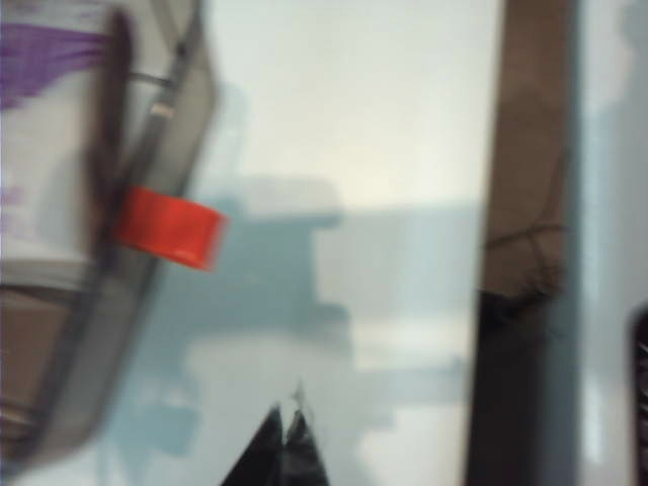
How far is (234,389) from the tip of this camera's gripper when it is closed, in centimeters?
13.3

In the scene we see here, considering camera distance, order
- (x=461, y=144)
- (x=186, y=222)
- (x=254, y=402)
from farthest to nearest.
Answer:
(x=461, y=144) → (x=254, y=402) → (x=186, y=222)

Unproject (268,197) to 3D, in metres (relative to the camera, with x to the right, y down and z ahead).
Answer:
(-0.035, -0.025, 0.251)

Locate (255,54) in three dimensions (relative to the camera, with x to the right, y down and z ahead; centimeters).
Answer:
(-4.7, -11.5, 28.0)

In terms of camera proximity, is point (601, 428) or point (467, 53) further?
point (467, 53)

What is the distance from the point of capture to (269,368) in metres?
0.224

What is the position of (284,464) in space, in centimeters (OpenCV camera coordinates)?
(-0.8, 3.8, 8.1)

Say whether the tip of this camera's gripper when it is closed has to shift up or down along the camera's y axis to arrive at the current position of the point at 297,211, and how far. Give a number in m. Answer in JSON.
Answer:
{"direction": "up", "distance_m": 0.056}

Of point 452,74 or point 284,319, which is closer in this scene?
point 284,319

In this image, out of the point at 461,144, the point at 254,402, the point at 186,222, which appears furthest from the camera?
the point at 461,144

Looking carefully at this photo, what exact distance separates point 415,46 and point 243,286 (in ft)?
0.611

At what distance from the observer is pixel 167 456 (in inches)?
8.17

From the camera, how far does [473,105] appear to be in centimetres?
28.3

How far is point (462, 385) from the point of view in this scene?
22.9 cm

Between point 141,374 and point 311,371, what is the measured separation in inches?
3.15

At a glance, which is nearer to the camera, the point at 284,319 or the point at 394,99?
the point at 284,319

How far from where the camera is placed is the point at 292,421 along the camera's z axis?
217mm

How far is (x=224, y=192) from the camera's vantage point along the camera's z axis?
250 millimetres

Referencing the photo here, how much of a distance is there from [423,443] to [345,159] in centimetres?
15.4

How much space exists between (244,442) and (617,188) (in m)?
0.249

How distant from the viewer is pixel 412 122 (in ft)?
0.903

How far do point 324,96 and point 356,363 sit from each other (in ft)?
0.511

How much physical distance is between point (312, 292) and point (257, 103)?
11.6 cm

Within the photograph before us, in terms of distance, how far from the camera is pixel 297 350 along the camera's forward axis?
0.227 m

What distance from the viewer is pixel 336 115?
272 millimetres

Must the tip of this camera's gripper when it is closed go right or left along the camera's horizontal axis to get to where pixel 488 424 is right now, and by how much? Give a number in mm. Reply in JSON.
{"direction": "right", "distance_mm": 88}

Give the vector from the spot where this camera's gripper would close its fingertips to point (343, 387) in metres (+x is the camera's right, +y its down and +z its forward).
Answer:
(0.015, 0.032, 0.129)
